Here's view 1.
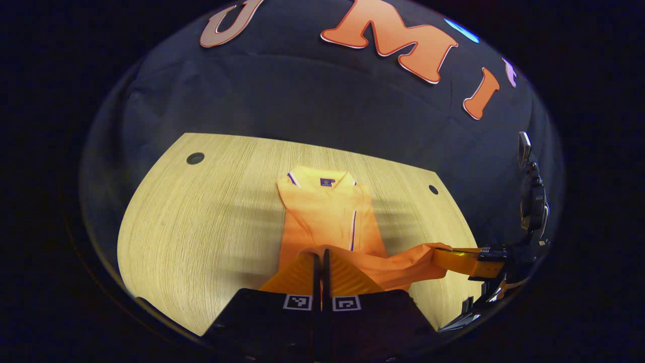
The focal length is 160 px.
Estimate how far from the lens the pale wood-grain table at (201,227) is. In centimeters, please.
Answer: approx. 25.0 cm
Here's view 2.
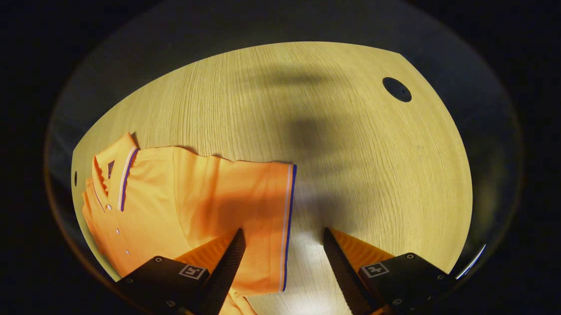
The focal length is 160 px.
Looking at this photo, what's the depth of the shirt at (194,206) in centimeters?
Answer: approx. 13.7 cm
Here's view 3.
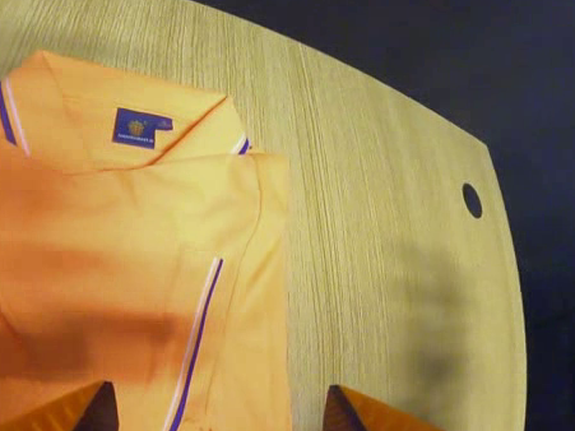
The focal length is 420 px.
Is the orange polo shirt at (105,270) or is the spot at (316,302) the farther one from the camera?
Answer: the spot at (316,302)
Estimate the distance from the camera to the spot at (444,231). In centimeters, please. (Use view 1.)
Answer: approx. 40.7 cm
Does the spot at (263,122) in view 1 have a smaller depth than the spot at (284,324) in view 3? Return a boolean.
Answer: false
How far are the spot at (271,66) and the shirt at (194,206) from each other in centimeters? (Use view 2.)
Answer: approx. 22.2 cm
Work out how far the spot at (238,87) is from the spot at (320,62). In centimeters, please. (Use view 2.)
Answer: approx. 12.8 cm
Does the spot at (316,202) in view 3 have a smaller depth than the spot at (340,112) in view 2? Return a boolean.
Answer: false
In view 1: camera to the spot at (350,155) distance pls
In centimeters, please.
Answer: approx. 58.7 cm
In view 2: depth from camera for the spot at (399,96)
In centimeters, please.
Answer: approx. 17.8 cm
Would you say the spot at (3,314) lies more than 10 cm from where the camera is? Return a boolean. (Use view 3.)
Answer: true
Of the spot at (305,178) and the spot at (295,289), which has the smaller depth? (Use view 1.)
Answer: the spot at (295,289)
